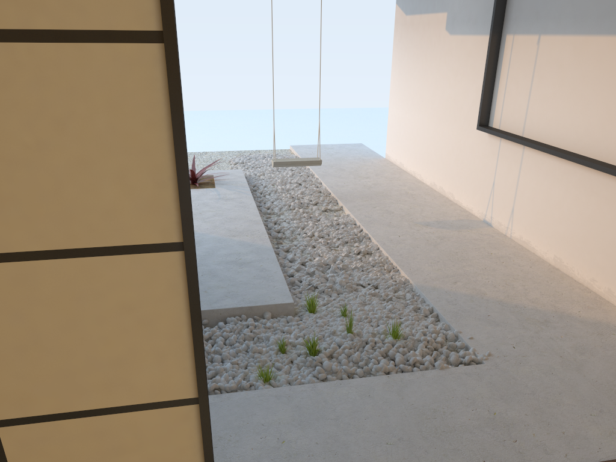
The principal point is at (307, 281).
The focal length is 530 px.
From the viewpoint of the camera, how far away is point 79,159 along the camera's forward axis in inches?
25.7

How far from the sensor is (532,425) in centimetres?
221

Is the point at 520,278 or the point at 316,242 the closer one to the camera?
the point at 520,278

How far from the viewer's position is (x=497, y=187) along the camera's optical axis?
436cm

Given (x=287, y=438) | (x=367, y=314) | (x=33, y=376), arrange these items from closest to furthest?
(x=33, y=376), (x=287, y=438), (x=367, y=314)

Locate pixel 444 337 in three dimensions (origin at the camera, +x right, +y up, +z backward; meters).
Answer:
(0.73, -0.30, -2.84)

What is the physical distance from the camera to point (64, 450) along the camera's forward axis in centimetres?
83

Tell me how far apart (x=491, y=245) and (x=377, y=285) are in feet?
3.86

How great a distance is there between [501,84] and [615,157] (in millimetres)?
1382

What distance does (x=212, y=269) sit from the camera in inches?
137

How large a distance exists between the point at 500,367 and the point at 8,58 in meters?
2.46

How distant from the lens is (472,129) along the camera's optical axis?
468 centimetres

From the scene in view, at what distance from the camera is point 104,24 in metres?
0.60

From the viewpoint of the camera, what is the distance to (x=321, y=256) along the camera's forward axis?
3.96m

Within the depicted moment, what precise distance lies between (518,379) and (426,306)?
831 mm

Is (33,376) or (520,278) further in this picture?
(520,278)

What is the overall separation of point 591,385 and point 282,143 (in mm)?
9853

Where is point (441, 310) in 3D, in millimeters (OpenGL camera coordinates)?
(781, -173, -3114)

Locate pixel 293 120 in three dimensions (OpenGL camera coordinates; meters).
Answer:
(-0.39, 4.44, -14.62)

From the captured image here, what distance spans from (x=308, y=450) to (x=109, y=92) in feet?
5.56

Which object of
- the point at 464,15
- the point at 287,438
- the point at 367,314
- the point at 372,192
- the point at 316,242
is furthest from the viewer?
the point at 372,192

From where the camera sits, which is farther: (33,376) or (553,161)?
(553,161)

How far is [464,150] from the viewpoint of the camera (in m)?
4.85
